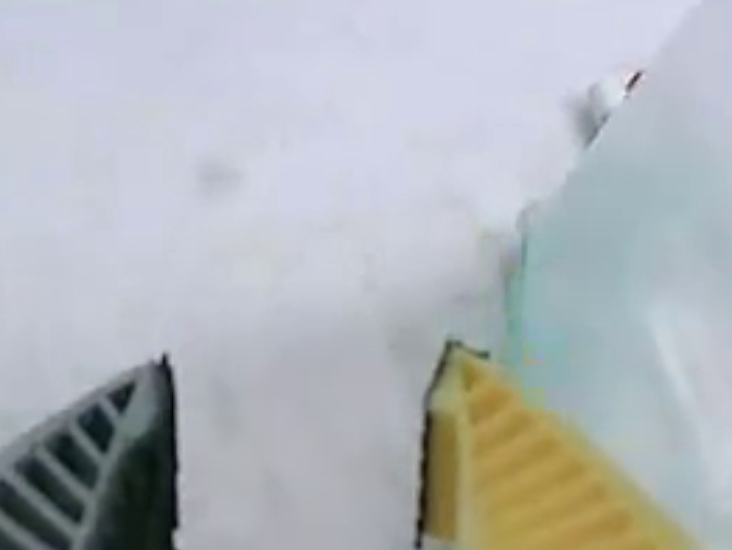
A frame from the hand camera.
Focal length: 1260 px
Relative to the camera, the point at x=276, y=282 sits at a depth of 335 mm.
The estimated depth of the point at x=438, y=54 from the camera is 390 mm.
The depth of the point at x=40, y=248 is 339 mm.
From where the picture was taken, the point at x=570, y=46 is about 396 mm away.
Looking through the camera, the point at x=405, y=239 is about 345 mm away.
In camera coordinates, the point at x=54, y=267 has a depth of 336 mm.
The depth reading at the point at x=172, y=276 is 335 mm.
